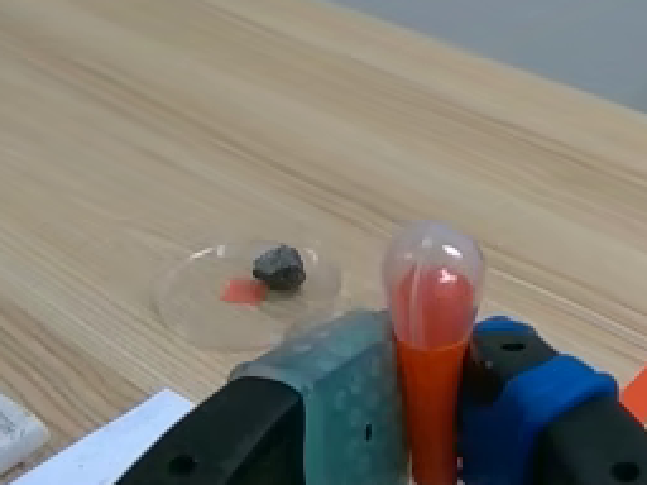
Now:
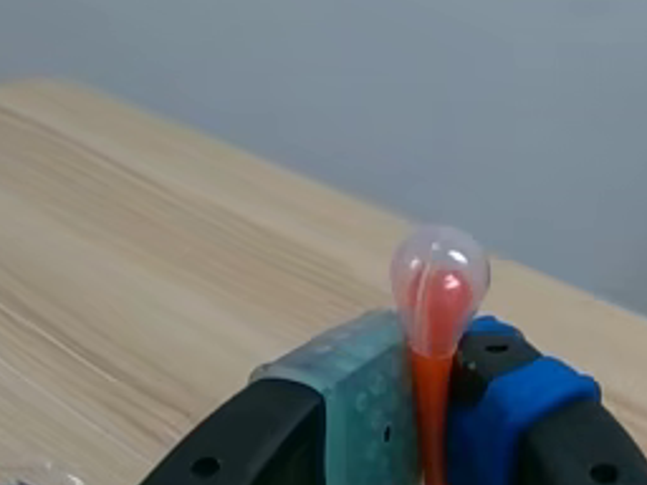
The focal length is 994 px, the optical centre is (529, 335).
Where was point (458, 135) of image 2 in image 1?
out of view
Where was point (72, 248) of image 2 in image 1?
[232, 88]
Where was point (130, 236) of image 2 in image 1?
[274, 77]
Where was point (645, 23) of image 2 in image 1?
out of view
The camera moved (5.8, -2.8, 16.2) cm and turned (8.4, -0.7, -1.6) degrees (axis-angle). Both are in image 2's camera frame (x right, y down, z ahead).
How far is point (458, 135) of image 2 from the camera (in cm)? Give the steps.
In image 1: out of view, so can't triangulate
Depth by eye ~ 112.5 cm
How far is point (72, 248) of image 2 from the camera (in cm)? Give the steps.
In image 1: (232, 88)
Lens distortion: small
Corrected for the turn = (232, 88) rotated by (-8.4, 0.7, 1.6) degrees = (257, 231)
Shift in x = 257 - 72 = 185 px
Pixels from centre = 257 - 529 = -272 px
Depth = (focal length * move right - pixels from centre * move ahead) / shift = (994 * 5.8 - (-272) * 16.2) / 185 = (5765.2 - (-4406.4)) / 185 = 10171.6 / 185 = 55.0 cm
